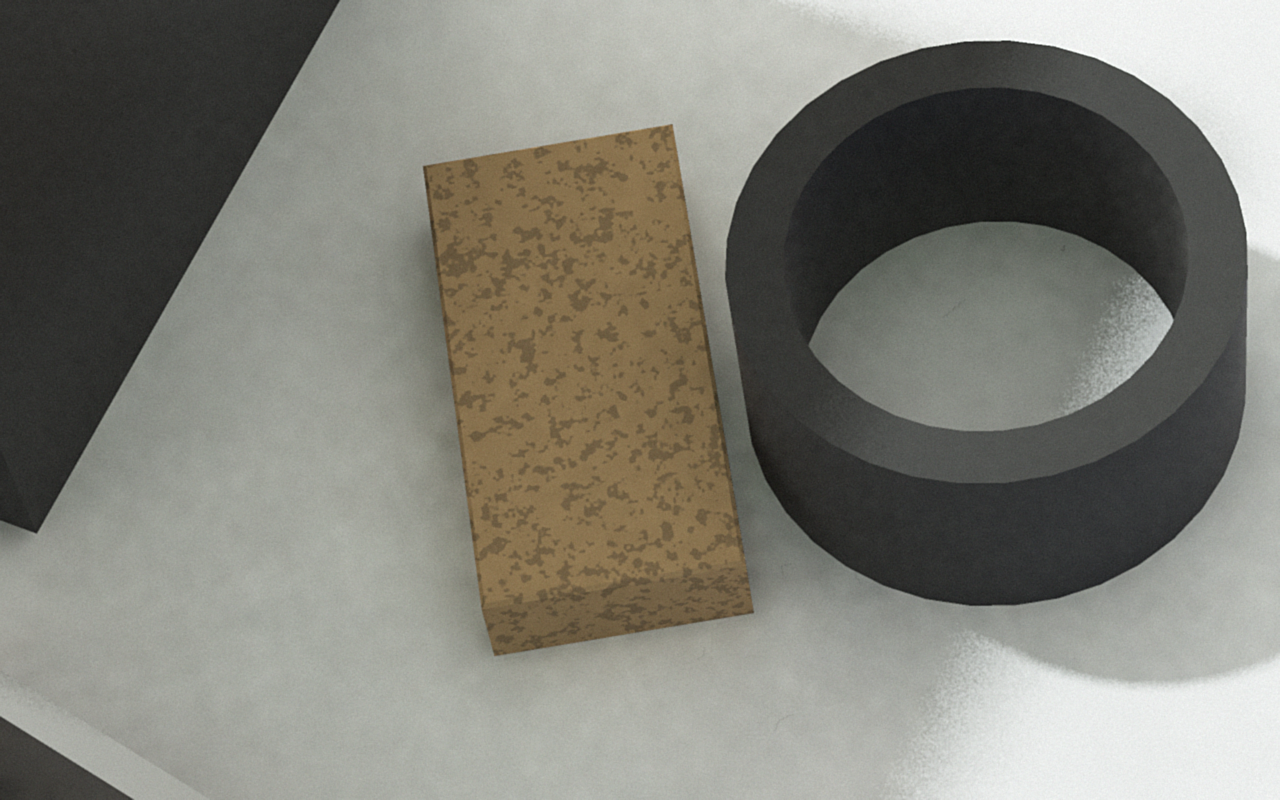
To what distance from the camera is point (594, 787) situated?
90.7 centimetres

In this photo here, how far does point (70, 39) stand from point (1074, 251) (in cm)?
20.7

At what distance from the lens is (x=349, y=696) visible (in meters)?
0.922

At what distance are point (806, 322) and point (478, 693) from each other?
3.89 inches

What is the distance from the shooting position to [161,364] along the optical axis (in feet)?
3.163

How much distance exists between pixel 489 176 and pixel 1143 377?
14.6 centimetres

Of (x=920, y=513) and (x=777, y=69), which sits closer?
(x=920, y=513)

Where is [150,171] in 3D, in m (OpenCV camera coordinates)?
(-0.096, -0.045, 0.942)

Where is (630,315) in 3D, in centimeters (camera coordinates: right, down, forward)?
(-0.2, -1.6, 93.4)

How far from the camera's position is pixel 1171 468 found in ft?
2.943

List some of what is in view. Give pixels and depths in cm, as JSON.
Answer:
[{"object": "box", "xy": [584, 392], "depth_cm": 92.7}]

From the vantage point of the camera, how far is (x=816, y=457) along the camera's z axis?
0.894m

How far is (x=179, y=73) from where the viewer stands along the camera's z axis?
94.0cm

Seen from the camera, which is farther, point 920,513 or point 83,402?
point 83,402

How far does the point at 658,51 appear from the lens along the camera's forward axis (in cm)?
99.0

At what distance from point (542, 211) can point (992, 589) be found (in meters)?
0.119

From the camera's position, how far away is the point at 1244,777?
2.935 feet
